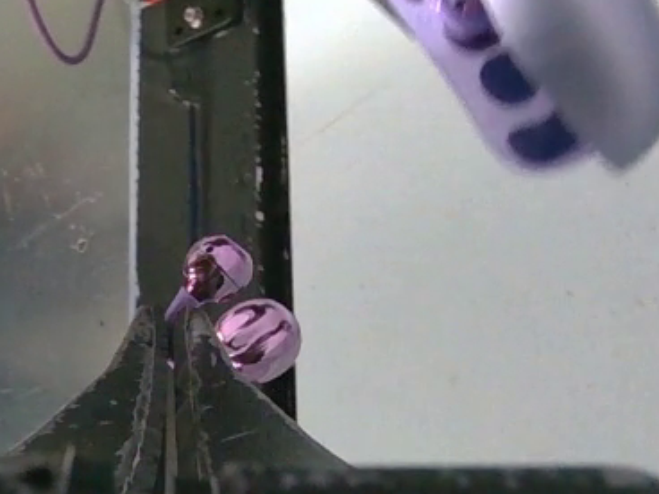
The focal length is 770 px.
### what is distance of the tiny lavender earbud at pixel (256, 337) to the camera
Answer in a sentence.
It's 15.0 centimeters away.

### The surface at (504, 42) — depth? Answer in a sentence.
That's 15.1 centimeters.

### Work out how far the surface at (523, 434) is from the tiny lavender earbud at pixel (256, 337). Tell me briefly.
Around 25.8 centimeters.

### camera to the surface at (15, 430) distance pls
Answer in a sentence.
I'd say 62.5 centimeters.

